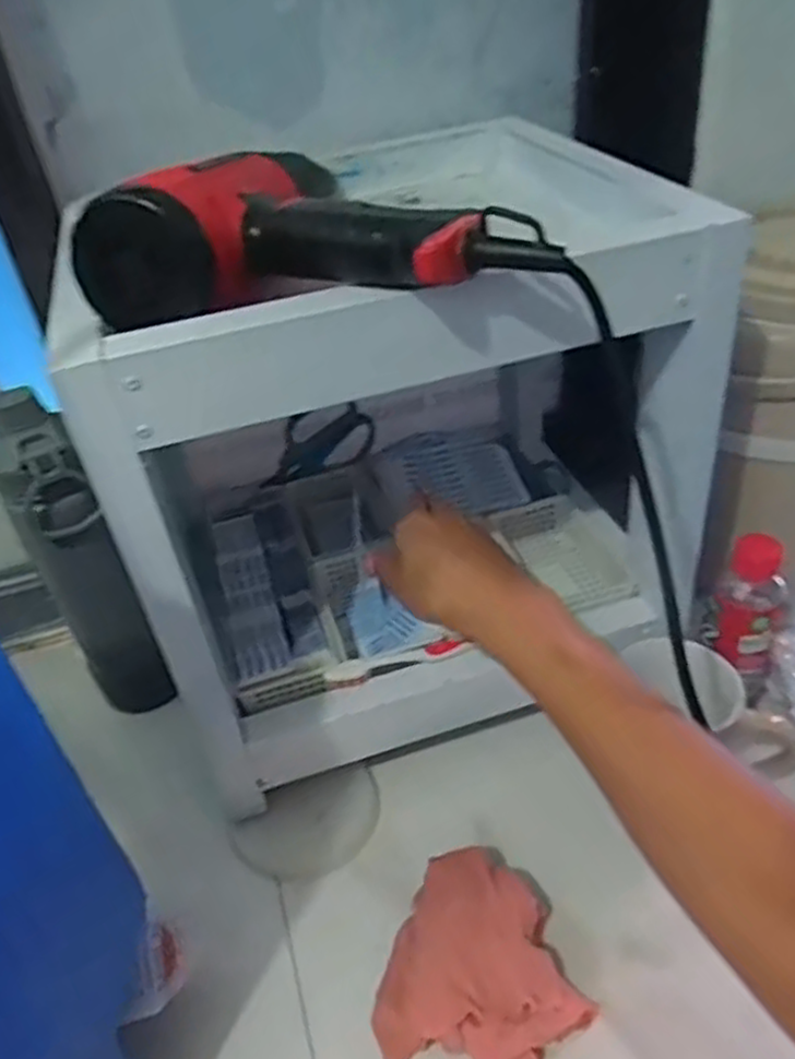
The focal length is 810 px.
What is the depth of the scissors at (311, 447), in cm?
74.5
